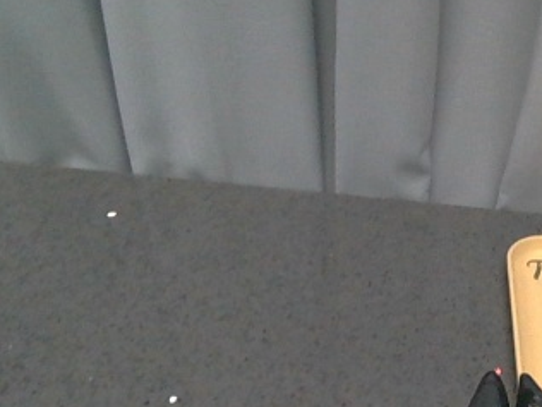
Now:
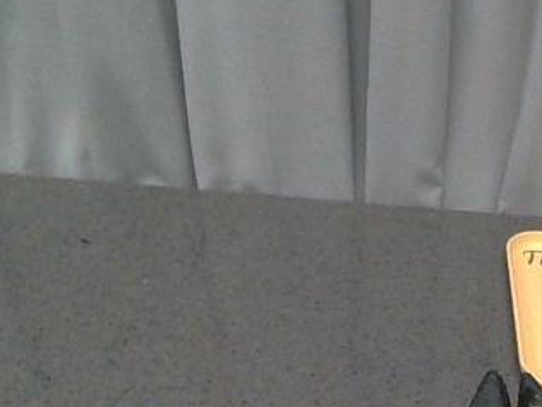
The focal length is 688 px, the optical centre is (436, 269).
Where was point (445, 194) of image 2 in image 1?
[433, 185]
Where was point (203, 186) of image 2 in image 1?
[138, 170]
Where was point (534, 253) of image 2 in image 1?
[541, 264]
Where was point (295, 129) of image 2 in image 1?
[248, 104]
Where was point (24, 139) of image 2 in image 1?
out of view
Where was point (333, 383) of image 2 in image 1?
out of view
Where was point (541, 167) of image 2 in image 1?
out of view
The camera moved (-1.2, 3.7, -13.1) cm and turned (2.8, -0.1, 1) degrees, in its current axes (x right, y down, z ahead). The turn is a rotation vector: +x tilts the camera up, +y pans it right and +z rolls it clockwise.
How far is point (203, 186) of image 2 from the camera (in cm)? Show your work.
Same point in image 1: (138, 170)
Lens distortion: small
Corrected for the turn = (138, 170) rotated by (-2.8, 0.1, -1) degrees = (140, 209)
Shift in x = 140 - 203 = -63 px
Pixels from centre = 140 - 436 = -296 px
Depth = (focal length * move right - pixels from centre * move ahead) / shift = (688 * (-1.2) - (-296) * (-13.1)) / (-63) = (-825.6 - 3877.6) / (-63) = -4703.2 / (-63) = 74.7 cm
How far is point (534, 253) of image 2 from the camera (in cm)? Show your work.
Same point in image 1: (541, 264)
Lens distortion: small
Corrected for the turn = (541, 264) rotated by (-2.8, 0.1, -1) degrees = (543, 296)
Shift in y = 296 - 253 = 43 px
Pixels from centre = 296 - 269 = 27 px
Depth = (focal length * move down - pixels from centre * move ahead) / shift = (688 * 3.7 - 27 * (-13.1)) / 43 = (2545.6 - (-353.7)) / 43 = 2899.3 / 43 = 67.4 cm
